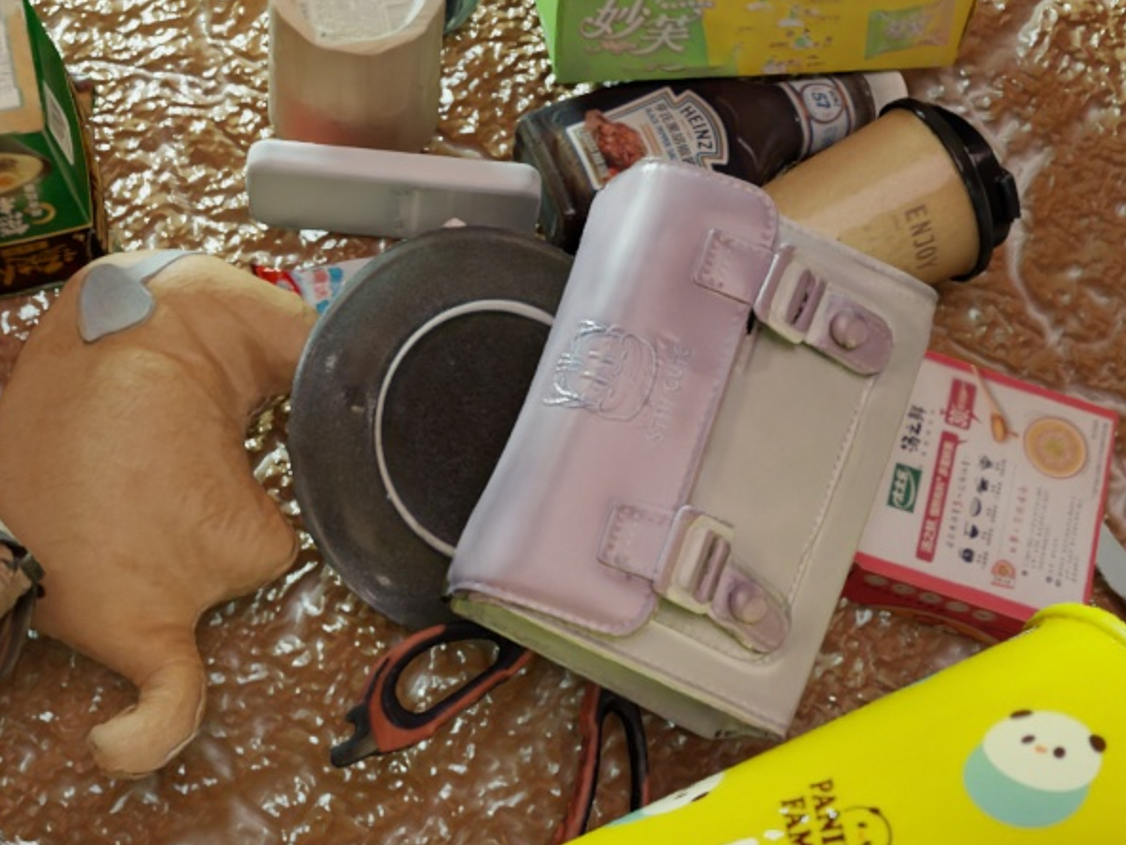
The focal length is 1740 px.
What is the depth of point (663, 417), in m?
0.652
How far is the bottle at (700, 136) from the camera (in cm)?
85.3
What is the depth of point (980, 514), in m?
0.762
